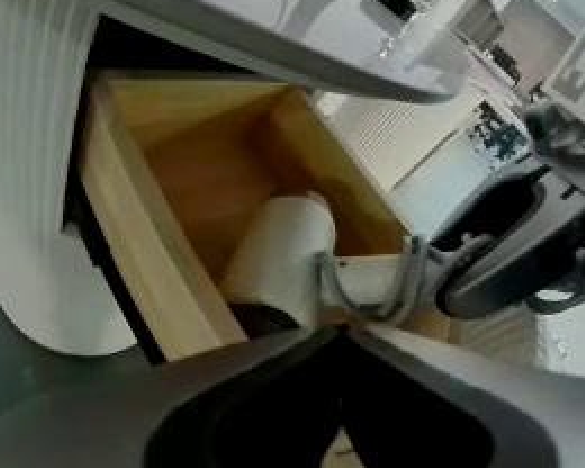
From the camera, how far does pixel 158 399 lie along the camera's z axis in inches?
2.73

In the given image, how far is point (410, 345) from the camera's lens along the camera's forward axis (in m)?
0.098

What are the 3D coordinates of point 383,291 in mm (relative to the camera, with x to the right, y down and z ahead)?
(55, 36, 204)

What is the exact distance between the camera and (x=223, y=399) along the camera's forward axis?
71 mm

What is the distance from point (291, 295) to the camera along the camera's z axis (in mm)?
204

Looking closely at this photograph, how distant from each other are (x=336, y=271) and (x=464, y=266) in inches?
3.09

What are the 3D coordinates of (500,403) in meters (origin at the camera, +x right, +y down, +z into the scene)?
(0.042, 0.038, 0.063)

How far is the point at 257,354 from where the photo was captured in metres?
0.092

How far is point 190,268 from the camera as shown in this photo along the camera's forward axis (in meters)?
0.174

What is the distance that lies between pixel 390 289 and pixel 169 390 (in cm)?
15.6

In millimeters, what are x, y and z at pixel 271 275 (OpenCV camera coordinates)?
(-13, 26, 212)

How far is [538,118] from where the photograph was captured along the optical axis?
6.44 inches

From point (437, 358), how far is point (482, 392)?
19mm

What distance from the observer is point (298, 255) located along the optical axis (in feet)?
0.742

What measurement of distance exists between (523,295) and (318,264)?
12.5 centimetres

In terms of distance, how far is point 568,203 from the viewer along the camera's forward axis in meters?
0.140

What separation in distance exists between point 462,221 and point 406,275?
63 mm
